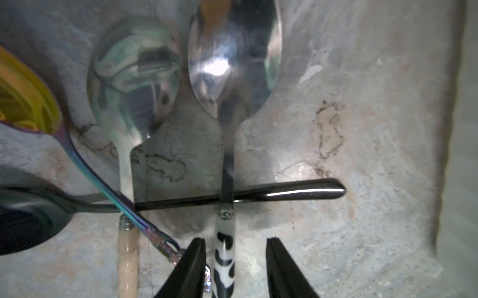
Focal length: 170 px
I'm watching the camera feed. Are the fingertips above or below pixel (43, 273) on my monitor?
Above

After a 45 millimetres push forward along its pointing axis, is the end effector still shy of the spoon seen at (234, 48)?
No

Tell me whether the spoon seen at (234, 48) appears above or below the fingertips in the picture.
Above

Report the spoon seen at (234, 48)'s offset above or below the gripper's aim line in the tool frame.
Up 93 millimetres

